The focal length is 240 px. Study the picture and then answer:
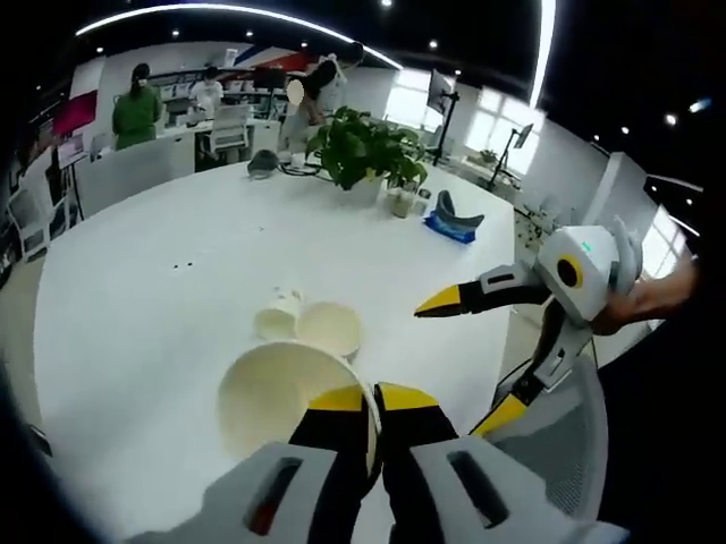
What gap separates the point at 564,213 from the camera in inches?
148.42

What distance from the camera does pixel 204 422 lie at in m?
0.20

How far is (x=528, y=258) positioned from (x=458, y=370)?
10.855ft

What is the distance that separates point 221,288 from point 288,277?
13.3 cm

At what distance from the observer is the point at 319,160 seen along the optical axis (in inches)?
44.81

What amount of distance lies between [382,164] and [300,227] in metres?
0.32

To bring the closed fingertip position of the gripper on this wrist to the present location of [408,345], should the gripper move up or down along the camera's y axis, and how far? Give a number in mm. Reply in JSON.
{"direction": "down", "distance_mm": 72}

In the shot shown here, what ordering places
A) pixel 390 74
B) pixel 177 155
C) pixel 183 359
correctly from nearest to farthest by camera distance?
pixel 183 359 → pixel 177 155 → pixel 390 74

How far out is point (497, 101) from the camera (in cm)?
374.6

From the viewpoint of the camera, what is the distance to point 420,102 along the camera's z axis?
444.1 centimetres

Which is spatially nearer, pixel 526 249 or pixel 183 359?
pixel 183 359

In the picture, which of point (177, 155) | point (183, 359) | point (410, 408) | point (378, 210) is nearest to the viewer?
point (410, 408)

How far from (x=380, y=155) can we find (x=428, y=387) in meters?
0.63

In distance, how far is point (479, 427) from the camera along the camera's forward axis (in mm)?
143

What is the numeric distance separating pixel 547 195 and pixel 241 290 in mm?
5624

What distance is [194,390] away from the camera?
23.0 cm

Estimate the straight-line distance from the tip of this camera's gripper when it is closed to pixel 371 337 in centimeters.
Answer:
26.8

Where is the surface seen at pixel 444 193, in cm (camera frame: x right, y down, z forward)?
(25.9, -27.2, 76.7)

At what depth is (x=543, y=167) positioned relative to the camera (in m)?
3.78

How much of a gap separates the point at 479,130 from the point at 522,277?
5609 mm

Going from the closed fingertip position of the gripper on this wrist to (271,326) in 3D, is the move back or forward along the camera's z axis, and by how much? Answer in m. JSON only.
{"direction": "forward", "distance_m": 0.188}

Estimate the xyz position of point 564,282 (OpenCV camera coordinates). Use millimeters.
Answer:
(148, 8, 137)

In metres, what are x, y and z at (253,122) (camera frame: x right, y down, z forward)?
(-1.482, -1.921, 2.385)

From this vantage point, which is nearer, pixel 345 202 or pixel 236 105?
pixel 345 202

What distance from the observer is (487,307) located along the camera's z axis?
205 millimetres

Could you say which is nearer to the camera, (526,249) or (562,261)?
(562,261)

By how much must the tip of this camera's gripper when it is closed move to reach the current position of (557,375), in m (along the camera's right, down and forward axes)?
(0.153, 0.032, 0.009)
